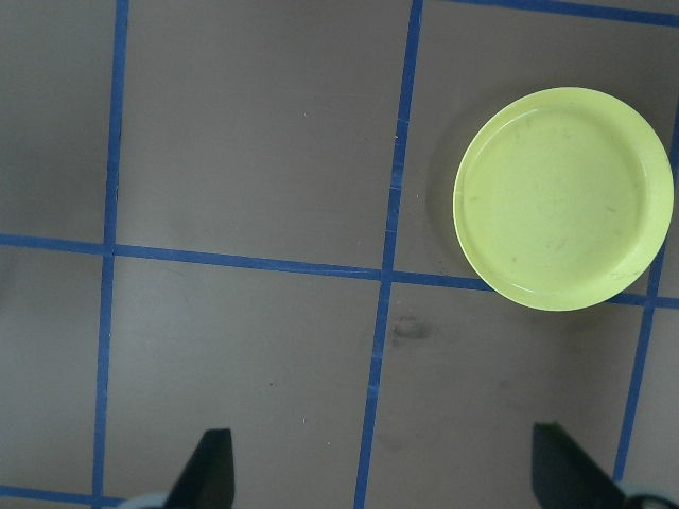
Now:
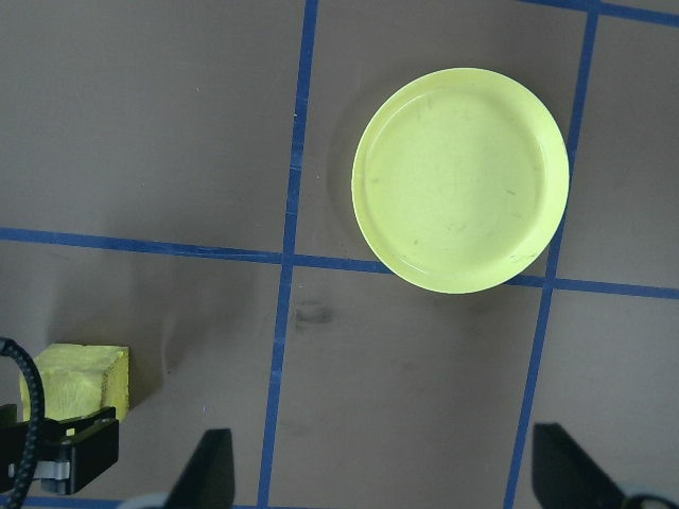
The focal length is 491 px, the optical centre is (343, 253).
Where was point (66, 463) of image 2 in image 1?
hidden
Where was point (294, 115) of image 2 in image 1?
[395, 136]
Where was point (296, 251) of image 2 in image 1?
[395, 268]
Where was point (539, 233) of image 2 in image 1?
[642, 251]
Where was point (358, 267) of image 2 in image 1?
[456, 284]
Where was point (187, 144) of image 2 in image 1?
[294, 166]
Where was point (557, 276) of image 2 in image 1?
[659, 294]
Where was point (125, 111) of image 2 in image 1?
[239, 137]
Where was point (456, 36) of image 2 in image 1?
[555, 57]
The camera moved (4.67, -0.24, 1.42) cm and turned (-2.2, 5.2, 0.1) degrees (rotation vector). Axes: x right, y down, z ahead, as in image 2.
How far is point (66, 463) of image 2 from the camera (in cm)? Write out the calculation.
Match in image 1: hidden, so can't triangulate
Depth by eye ≈ 27.6 cm
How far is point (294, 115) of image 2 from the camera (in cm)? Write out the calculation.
Match in image 1: (395, 136)
Lens distortion: small
Without the rotation = (395, 136) rotated by (2.2, -5.2, -0.1) degrees = (350, 117)
Parallax in x = 350 - 294 = 56 px
Pixels from centre = 350 - 343 = 7 px
Depth = (focal length × move right - pixels from centre × move ahead) / parallax = (491 × 4.67 - 7 × 1.42) / 56 = (2292.97 - 9.94) / 56 = 2283.03 / 56 = 40.8 cm
